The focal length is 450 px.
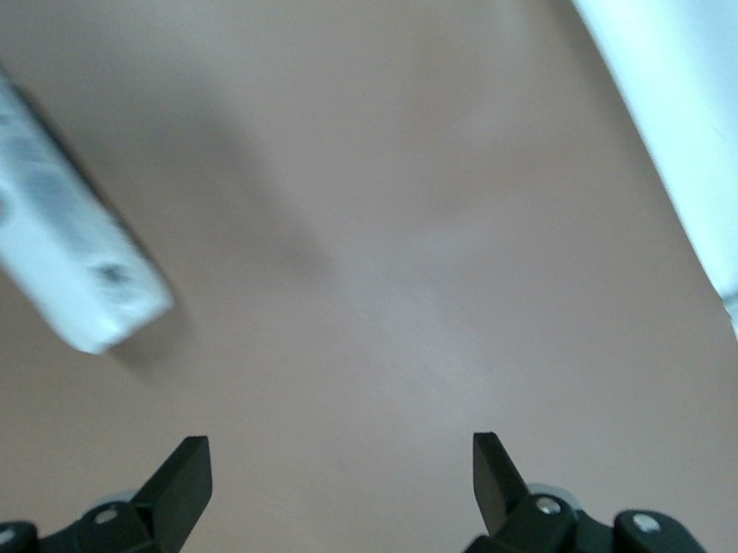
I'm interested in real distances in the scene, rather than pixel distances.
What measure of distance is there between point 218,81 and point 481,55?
0.222 meters

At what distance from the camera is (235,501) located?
0.409 meters

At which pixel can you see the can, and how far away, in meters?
(69, 265), 0.295 meters

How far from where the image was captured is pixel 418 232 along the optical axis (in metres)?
0.400

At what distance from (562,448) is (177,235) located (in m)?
0.422

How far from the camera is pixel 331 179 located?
0.382 meters

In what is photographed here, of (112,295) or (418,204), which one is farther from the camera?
(418,204)

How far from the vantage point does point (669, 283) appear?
44.2 cm

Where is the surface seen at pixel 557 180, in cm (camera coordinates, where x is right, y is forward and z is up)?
(17.2, 41.1, 9.1)

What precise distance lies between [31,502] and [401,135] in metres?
0.450

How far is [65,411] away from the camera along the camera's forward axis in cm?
37.5

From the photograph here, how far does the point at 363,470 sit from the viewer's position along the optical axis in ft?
1.391

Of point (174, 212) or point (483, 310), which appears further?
point (483, 310)

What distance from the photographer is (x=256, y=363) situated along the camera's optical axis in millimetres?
395

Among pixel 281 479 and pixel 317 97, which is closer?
pixel 317 97

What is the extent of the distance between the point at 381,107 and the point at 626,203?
250 millimetres

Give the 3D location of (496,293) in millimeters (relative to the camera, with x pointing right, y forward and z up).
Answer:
(117, 419, -14)

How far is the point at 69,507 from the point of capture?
38.7 centimetres
